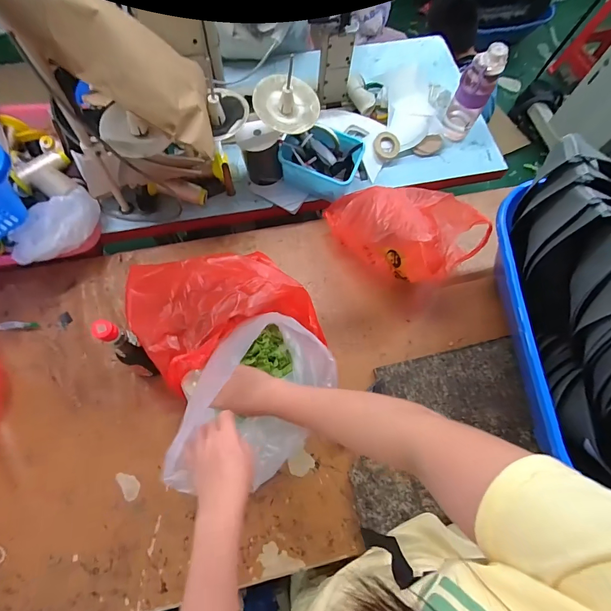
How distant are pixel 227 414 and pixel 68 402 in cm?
42.4

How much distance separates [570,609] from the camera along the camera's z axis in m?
0.187

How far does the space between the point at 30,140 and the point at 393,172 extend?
2.856 ft

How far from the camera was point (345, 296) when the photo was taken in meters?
0.784

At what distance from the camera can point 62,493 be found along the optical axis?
632 mm

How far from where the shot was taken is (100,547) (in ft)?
1.984

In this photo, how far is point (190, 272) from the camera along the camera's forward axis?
24.50 inches

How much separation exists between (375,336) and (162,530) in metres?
0.548

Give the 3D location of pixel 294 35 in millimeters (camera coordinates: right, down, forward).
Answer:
(-29, -709, 942)

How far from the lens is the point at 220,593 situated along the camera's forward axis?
342 millimetres

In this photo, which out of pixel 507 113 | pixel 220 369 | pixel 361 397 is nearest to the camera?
pixel 361 397

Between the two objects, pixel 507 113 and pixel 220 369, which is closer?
pixel 220 369

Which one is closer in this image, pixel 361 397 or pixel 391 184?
pixel 361 397

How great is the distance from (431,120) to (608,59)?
1.234 metres

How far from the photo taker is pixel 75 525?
0.614 meters

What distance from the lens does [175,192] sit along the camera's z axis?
0.747 meters

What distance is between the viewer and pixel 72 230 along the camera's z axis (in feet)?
2.300

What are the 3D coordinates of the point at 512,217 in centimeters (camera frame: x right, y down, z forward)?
(38.8, -16.6, 66.5)

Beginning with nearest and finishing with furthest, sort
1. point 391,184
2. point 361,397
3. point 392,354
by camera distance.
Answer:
point 361,397
point 392,354
point 391,184

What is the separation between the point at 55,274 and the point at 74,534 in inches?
20.56

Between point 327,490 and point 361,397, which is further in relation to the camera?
point 327,490

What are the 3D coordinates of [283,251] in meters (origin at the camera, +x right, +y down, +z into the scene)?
(-0.050, -0.125, 0.827)

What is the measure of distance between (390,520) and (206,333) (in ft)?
1.535
